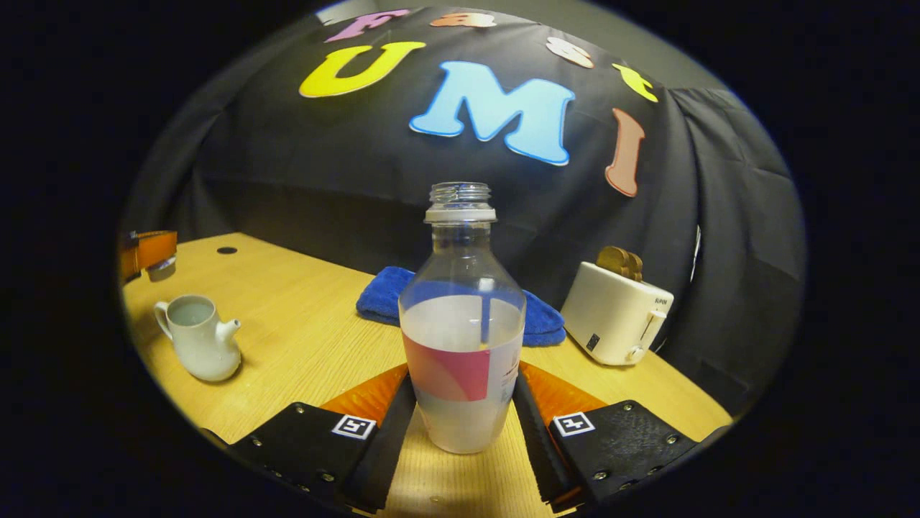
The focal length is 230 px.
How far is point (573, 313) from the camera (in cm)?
41.8
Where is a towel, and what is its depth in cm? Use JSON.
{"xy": [384, 295], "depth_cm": 32.8}
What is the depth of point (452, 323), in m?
0.08
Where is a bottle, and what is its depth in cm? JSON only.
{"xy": [462, 324], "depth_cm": 8.3}
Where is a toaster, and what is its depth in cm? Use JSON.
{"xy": [618, 313], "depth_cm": 28.6}
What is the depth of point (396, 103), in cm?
36.9
